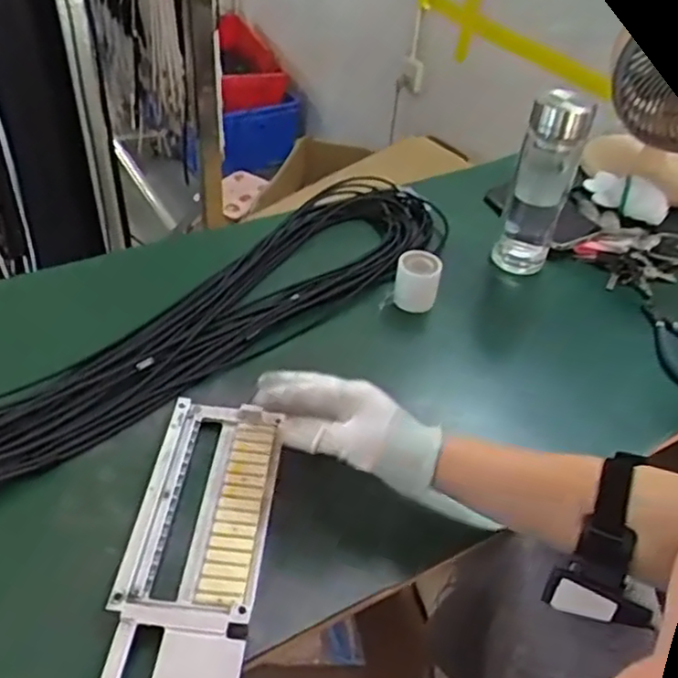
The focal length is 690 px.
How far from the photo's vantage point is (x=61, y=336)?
0.74m

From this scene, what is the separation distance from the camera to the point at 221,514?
54.9 cm

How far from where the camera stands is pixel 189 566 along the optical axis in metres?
0.52

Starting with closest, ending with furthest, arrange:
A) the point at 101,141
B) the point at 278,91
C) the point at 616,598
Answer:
the point at 616,598 < the point at 101,141 < the point at 278,91

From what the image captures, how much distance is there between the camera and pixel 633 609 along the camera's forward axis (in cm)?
48.9

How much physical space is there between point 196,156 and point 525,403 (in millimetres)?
880

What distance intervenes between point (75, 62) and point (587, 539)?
864 mm

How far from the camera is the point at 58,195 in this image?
1.09 metres

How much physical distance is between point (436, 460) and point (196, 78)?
931 mm

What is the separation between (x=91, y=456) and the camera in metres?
0.58

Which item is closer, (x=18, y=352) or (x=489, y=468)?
(x=489, y=468)

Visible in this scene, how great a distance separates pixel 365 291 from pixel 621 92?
1.435ft

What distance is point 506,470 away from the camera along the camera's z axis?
53.2 cm

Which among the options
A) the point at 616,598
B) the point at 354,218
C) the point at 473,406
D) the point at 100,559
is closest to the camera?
the point at 616,598

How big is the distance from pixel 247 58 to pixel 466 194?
1615 mm

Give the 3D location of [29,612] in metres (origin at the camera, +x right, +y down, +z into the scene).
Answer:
(-0.258, 0.229, 0.575)

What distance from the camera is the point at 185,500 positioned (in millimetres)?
564

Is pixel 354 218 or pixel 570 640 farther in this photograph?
pixel 354 218

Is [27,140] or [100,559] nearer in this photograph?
[100,559]

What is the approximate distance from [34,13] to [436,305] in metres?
0.65

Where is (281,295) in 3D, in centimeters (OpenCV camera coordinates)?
(-6.3, -4.8, 76.0)

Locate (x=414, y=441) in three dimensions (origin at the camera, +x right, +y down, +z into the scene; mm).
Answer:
(60, 81, 544)

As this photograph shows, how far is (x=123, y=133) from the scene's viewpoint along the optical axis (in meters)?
1.83
